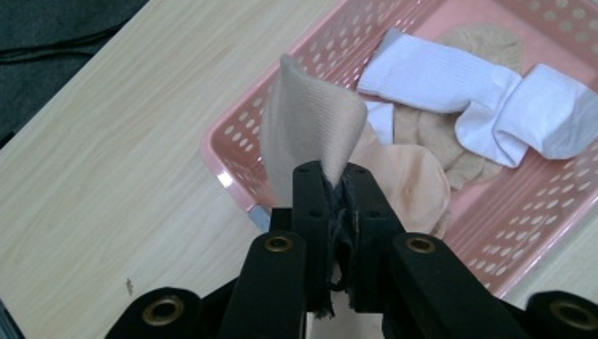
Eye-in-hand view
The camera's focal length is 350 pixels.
beige sock in frame	Yes
